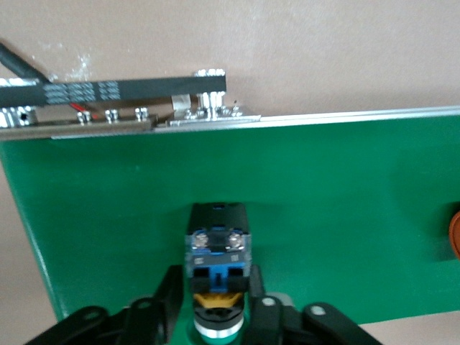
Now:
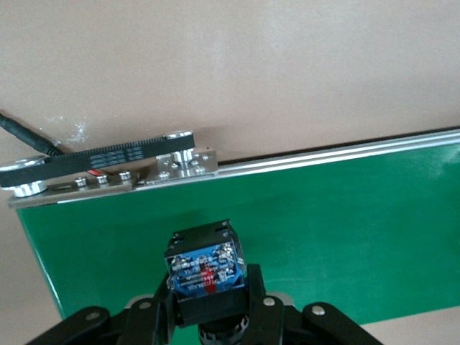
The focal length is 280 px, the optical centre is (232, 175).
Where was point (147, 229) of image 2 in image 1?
[164, 184]
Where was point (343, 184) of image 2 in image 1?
[408, 147]
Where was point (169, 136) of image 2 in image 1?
[198, 72]
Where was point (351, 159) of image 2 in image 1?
[422, 116]
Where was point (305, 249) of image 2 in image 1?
[350, 224]
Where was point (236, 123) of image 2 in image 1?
[271, 75]
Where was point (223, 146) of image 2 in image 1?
[253, 101]
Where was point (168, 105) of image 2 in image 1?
[193, 43]
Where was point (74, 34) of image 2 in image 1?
out of view
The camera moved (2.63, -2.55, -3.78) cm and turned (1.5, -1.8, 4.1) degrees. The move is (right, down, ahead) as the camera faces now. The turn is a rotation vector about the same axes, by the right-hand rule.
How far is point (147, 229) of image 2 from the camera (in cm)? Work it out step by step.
Same point in image 1: (164, 184)
Lens distortion: small
Corrected for the turn = (164, 184) rotated by (-1.5, 1.8, -4.1) degrees = (174, 196)
Disparity in y = 196 - 229 = -33 px
Pixels from centre = 196 - 175 = 21 px
Depth = (focal length · move down - pixels from centre · move ahead) / disparity = (280 · (-2.55) - 21 · (-3.78)) / (-33) = (-714 - (-79.38)) / (-33) = -634.62 / (-33) = 19.2 cm
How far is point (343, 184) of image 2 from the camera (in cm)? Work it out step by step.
Same point in image 1: (408, 147)
Lens distortion: small
Corrected for the turn = (408, 147) rotated by (-1.5, 1.8, -4.1) degrees = (418, 141)
Disparity in x = 418 - 343 = 75 px
Pixels from centre = 418 - 232 = 186 px
Depth = (focal length · move right - pixels from centre · move ahead) / disparity = (280 · 2.63 - 186 · (-3.78)) / 75 = (736.4 - (-703.08)) / 75 = 1439.48 / 75 = 19.2 cm
